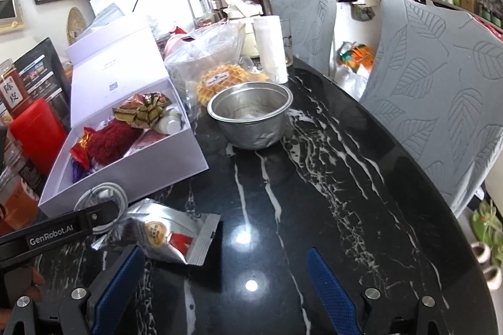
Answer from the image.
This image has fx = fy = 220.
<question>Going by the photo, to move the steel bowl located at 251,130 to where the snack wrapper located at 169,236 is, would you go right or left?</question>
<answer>left</answer>
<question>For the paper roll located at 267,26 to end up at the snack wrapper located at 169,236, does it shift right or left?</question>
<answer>left</answer>
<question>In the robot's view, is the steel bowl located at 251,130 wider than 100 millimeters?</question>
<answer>no</answer>
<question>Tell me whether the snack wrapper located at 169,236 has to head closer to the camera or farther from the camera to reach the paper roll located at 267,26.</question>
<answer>farther</answer>
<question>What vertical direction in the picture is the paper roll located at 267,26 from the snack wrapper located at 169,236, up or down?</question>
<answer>up</answer>
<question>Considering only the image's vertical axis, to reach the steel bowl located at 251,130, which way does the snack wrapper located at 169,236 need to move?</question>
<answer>up</answer>
